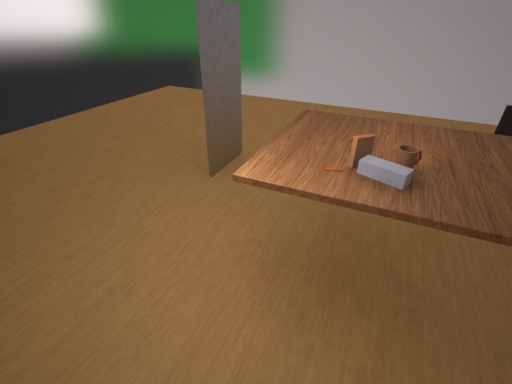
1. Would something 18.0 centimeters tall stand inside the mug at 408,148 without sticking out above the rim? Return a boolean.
False
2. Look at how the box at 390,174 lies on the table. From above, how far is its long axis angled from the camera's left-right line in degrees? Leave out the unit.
45
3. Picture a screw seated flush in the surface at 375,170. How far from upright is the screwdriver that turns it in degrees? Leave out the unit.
89
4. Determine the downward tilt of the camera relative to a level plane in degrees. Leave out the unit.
32
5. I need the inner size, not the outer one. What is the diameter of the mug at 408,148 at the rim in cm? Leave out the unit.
6.2
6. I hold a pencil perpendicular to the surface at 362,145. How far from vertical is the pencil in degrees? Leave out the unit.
90
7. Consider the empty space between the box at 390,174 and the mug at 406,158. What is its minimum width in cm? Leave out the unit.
3.0
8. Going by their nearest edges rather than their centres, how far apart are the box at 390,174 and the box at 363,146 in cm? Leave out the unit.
1.0
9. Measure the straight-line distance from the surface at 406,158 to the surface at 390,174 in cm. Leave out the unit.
10.6
